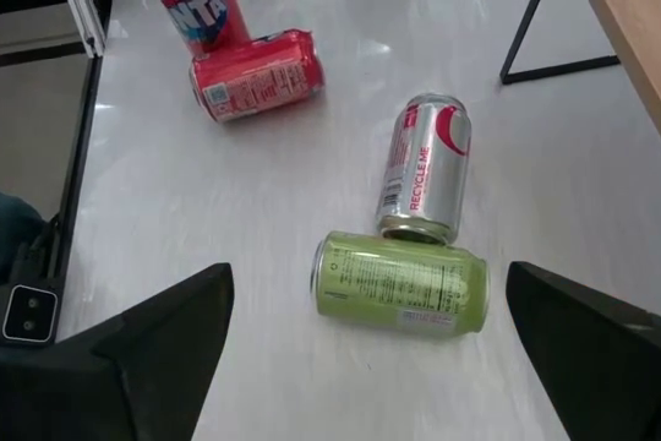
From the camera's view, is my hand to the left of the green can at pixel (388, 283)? yes
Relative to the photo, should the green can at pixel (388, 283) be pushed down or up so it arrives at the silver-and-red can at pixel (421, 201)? up
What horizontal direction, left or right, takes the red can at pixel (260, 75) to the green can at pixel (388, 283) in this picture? right
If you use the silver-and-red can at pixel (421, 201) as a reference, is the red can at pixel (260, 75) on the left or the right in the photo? left
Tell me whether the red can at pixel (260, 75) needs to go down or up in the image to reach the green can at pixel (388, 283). down
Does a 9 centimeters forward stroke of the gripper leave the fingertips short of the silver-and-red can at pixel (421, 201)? yes
